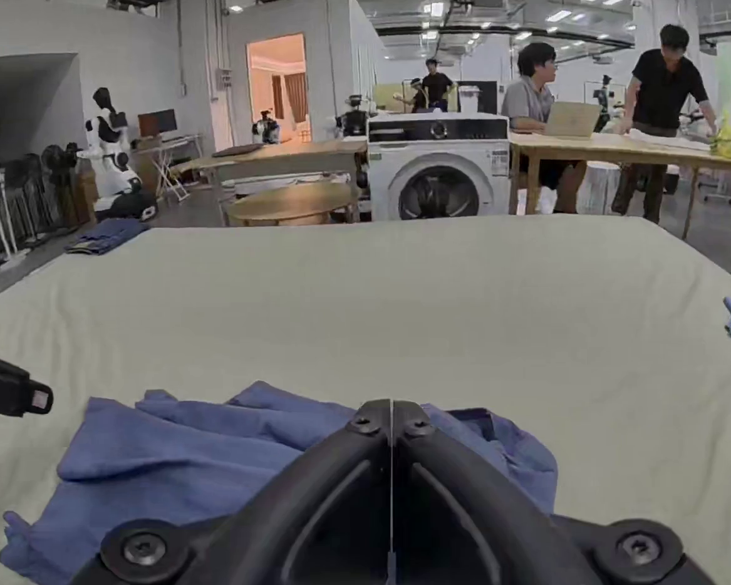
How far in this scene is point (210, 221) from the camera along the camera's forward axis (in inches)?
129.07

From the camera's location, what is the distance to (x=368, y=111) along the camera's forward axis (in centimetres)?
271.5

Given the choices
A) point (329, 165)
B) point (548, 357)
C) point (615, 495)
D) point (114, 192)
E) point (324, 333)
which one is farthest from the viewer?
point (114, 192)

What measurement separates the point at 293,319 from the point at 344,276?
0.568 ft

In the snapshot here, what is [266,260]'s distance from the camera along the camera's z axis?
2.739 feet

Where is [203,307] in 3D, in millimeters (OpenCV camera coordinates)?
(-313, 34, 650)

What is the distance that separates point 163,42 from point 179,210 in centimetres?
347.9

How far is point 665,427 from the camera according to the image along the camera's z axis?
29.9 centimetres

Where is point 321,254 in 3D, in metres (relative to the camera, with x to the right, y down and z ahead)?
(-0.106, -0.090, 0.850)

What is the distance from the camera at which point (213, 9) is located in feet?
14.476

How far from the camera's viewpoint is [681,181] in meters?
2.863

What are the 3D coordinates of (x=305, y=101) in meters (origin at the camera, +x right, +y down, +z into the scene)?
(-1.148, -3.429, 5.796)

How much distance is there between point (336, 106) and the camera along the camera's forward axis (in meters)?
5.604

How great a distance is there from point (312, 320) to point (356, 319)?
0.074 m

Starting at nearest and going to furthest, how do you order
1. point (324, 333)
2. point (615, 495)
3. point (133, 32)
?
1. point (615, 495)
2. point (324, 333)
3. point (133, 32)

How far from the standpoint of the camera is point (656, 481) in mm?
250

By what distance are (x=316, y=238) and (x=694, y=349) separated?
89.4 cm

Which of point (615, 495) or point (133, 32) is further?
point (133, 32)

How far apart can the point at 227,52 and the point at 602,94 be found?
6.700m

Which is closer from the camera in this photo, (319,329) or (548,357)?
(548,357)

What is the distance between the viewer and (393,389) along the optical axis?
438 millimetres

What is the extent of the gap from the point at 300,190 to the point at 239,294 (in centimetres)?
154.5

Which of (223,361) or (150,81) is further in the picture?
(150,81)
